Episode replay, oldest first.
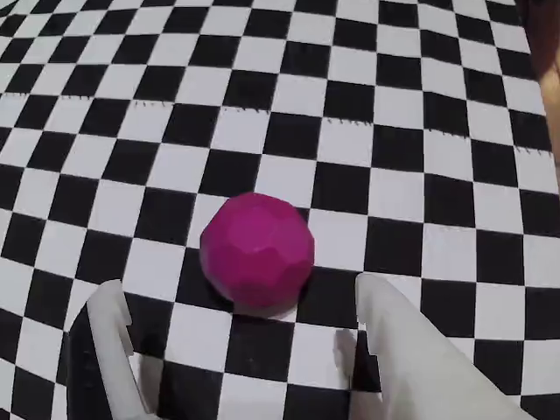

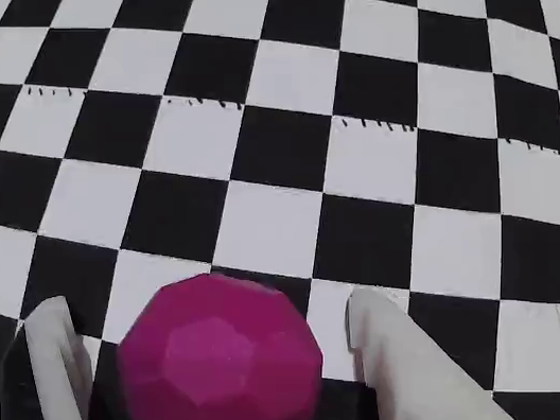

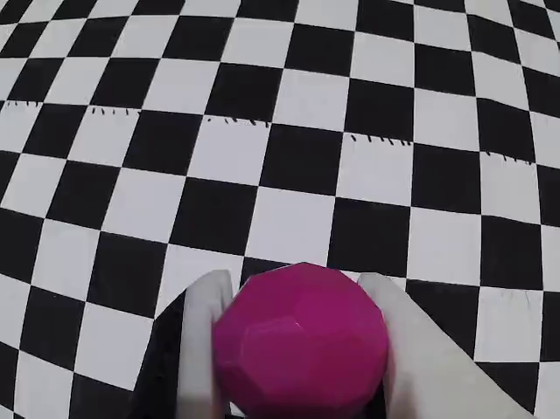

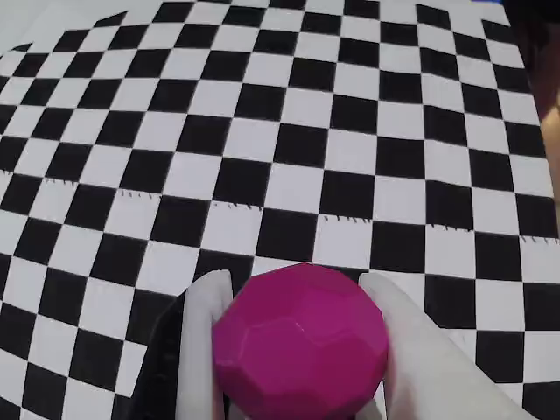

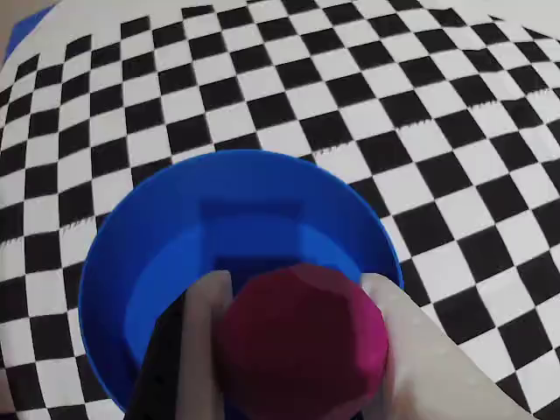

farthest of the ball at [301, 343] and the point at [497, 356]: The point at [497, 356]
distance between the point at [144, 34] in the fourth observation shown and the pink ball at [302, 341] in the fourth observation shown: 20.0 centimetres
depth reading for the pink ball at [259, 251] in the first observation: 12.6 centimetres
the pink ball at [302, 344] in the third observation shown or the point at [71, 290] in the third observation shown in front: The pink ball at [302, 344] in the third observation shown
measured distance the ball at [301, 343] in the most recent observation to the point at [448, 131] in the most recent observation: 16.5 centimetres
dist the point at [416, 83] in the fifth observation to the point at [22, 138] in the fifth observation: 22.0 centimetres
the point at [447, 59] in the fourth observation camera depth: 22.2 centimetres
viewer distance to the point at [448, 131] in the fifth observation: 22.0 centimetres
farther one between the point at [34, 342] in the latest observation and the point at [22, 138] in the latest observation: The point at [22, 138] in the latest observation
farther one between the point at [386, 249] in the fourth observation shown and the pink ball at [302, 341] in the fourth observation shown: The point at [386, 249] in the fourth observation shown
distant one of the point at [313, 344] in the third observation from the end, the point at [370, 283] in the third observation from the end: The point at [370, 283] in the third observation from the end
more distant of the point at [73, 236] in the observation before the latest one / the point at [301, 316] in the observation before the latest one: The point at [73, 236] in the observation before the latest one
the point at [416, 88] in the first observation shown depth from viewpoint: 19.2 centimetres
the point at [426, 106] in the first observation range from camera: 18.8 centimetres
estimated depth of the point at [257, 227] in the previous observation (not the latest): 17.1 centimetres
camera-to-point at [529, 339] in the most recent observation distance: 16.9 centimetres
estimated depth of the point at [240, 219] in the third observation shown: 12.1 centimetres
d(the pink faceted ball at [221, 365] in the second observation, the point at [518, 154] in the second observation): 8.9 centimetres
